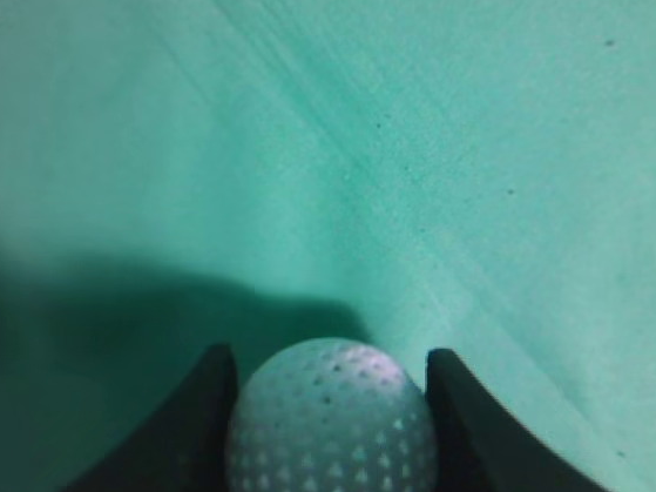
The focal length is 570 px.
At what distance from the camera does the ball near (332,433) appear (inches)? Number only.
3.8
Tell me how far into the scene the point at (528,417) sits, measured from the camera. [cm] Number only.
13.6
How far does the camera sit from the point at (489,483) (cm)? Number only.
7.5
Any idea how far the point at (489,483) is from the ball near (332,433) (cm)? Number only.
2.9
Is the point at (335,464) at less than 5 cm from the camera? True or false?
false
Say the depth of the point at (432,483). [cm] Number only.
10.3
